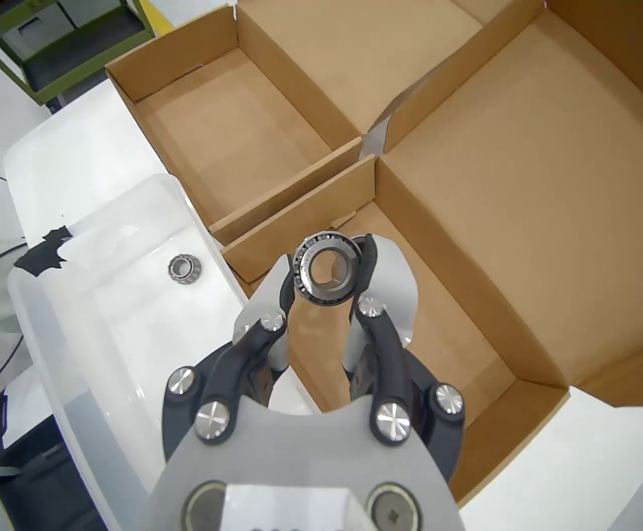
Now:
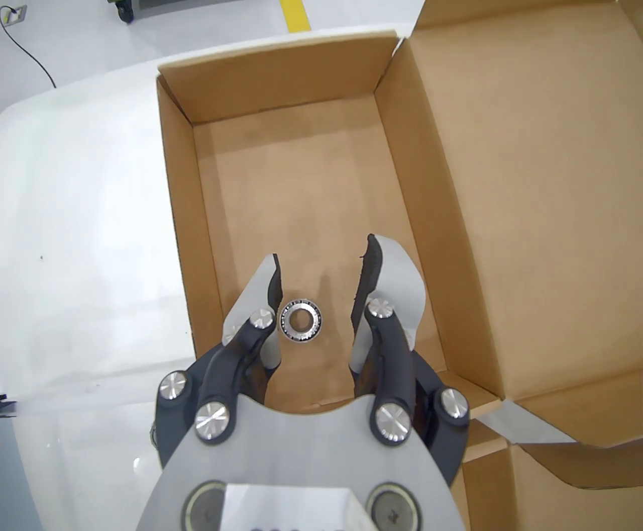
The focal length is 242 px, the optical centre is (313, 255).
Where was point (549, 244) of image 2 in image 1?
[343, 53]
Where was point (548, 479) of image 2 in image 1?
[407, 161]
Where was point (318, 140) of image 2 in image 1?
[214, 82]
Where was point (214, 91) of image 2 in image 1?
[142, 73]
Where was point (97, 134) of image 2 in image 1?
[77, 135]
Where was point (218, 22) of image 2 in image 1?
hidden
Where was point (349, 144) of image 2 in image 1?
[234, 77]
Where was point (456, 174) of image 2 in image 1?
[283, 48]
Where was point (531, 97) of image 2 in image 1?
out of view
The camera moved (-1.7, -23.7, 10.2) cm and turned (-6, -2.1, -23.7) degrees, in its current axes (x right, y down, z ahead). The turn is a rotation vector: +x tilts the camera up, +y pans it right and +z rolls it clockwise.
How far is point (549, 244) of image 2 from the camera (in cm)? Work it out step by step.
Same point in image 1: (343, 53)
Lens distortion: too large to triangulate
Estimated depth: about 16.2 cm
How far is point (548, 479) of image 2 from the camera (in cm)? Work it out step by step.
Same point in image 1: (407, 161)
Lens distortion: too large to triangulate
Estimated depth: about 14.5 cm
